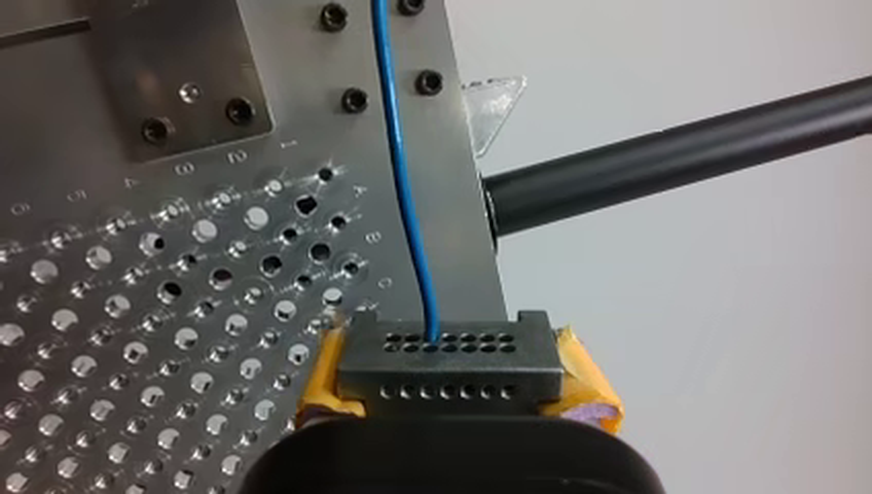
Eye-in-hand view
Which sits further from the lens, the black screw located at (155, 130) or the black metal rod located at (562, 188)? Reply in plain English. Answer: Probably the black metal rod.
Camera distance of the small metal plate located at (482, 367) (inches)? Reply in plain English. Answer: Estimated at 4.3 inches.
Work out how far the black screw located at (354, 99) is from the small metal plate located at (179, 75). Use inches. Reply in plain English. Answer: Around 2.5 inches.
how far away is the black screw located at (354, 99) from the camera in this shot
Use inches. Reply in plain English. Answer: Roughly 9.5 inches from the viewpoint.
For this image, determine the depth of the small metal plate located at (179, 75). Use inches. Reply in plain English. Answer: About 8.8 inches.
